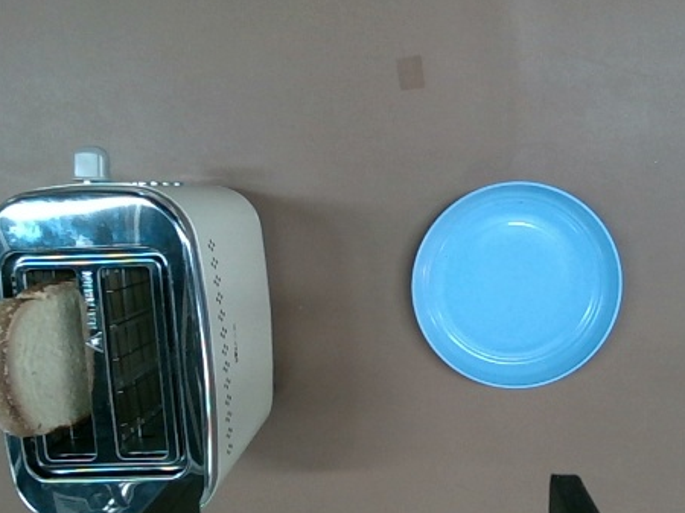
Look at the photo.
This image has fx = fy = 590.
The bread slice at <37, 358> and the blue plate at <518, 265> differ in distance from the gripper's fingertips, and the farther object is the blue plate.
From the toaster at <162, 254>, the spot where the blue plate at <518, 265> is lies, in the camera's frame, 27.1 centimeters right, 0.7 centimeters down and 17.4 centimeters forward.
